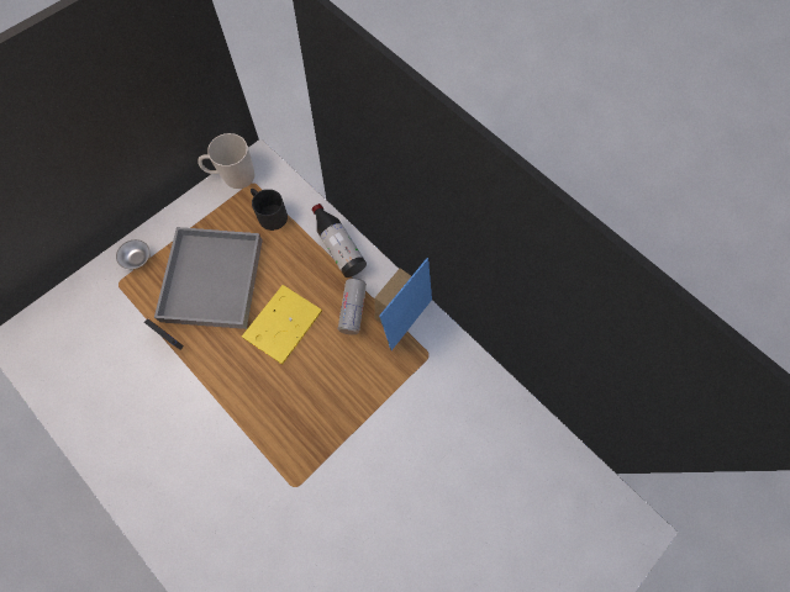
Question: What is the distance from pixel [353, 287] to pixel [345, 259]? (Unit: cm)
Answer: 7.6 cm.

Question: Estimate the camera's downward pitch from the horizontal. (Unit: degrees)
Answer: 70°.

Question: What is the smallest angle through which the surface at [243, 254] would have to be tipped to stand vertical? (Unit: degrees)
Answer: 90°.

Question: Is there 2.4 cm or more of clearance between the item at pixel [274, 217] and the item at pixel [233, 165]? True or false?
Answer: True.

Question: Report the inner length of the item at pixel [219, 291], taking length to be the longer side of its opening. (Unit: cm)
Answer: 23.3 cm.

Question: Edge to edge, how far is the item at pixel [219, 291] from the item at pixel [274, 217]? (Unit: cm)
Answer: 3.3 cm.

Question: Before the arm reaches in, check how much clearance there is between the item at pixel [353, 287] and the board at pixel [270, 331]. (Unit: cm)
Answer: 5.0 cm.

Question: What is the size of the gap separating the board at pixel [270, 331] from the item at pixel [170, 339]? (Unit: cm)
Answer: 14.0 cm.

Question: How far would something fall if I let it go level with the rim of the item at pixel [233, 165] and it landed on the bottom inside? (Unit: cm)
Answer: 11.4 cm.

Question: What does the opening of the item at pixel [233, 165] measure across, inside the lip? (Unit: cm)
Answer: 9.5 cm.

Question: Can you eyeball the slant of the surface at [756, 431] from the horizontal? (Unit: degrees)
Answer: 90°.

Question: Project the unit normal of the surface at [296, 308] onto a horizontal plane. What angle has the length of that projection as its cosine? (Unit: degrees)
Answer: 90°.

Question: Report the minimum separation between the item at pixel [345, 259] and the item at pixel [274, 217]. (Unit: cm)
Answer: 6.8 cm.

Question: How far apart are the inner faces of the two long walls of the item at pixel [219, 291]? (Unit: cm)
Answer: 20.0 cm.

